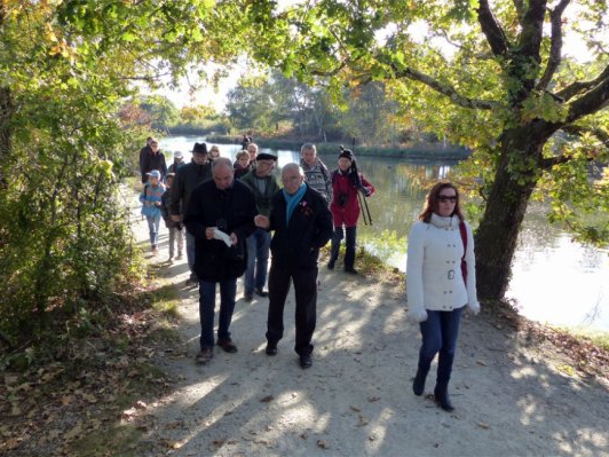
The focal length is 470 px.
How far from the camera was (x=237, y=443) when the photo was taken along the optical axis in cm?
345

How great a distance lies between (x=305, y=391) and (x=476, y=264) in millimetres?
4400

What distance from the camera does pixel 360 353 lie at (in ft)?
17.3

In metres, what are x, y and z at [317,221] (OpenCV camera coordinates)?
(0.12, -0.06, 4.42)

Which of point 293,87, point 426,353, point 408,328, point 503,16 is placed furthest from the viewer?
point 293,87

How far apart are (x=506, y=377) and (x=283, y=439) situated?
2876 mm

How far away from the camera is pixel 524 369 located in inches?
215

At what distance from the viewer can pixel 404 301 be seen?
23.3 feet

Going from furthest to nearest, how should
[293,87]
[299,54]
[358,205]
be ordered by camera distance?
[293,87] → [358,205] → [299,54]

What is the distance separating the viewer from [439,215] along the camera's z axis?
12.6 ft

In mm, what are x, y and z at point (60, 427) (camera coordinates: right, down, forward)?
(-1870, 1524, 3563)

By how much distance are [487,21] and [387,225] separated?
1100 centimetres

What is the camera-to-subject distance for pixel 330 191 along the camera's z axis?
6764 mm

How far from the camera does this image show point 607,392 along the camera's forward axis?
17.2 ft

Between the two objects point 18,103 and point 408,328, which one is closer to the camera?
point 18,103

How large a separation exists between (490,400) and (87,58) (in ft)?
17.5

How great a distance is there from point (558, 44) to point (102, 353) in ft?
23.5

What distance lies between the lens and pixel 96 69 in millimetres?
7184

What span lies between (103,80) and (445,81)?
15.3ft

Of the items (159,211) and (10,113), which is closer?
(10,113)

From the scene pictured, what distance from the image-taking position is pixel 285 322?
5940 mm

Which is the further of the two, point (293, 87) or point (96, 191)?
point (293, 87)

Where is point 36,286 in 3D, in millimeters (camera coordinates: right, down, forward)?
(-2662, 579, 4616)
